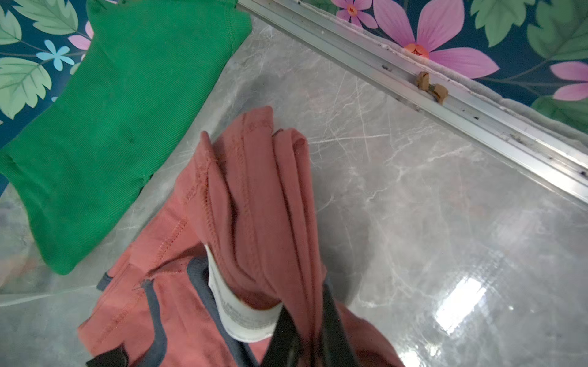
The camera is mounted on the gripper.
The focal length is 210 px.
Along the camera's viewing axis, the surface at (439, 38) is 7.4 in out.
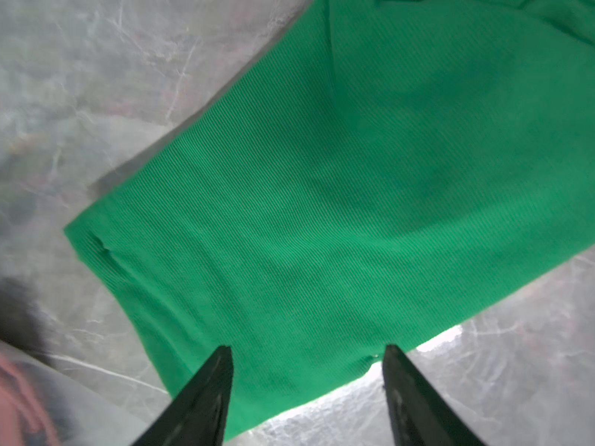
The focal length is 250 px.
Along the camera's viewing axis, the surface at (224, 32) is 6.0 in out.
